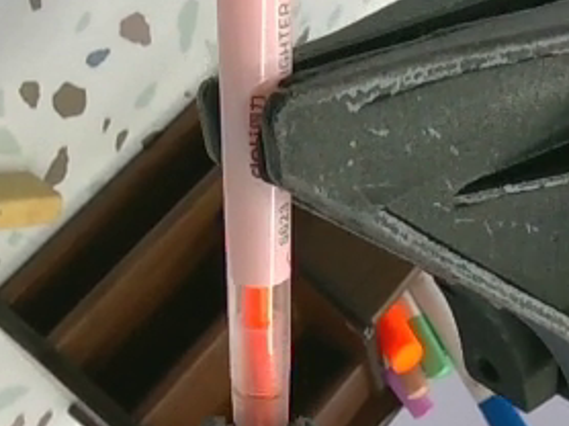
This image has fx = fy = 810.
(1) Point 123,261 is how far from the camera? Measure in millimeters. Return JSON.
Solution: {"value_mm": 347}
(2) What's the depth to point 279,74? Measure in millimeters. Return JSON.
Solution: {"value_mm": 112}
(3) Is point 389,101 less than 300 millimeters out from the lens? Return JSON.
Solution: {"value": true}
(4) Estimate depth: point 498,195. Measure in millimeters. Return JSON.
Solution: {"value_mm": 129}
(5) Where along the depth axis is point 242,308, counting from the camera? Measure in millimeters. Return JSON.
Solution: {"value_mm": 125}
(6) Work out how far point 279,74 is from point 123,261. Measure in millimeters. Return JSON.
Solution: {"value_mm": 249}
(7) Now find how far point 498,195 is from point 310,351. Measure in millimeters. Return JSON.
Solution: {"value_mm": 272}
